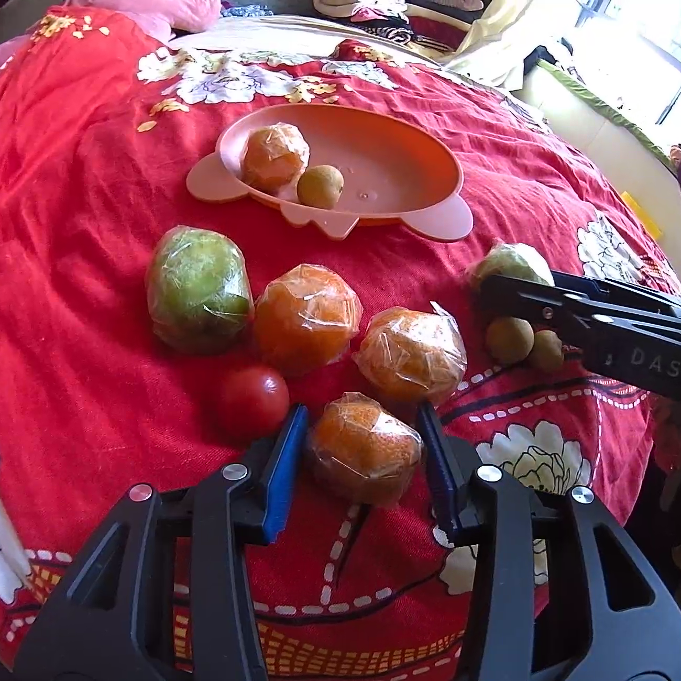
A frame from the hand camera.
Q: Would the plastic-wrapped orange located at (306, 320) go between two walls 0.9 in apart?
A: no
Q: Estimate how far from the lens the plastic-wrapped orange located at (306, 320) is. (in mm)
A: 107 mm
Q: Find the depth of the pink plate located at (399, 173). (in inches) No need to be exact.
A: 8 in
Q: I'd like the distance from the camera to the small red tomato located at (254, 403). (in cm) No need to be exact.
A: 10 cm
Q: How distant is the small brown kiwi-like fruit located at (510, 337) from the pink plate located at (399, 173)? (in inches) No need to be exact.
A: 5 in
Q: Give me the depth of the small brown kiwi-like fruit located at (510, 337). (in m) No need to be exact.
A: 0.15 m
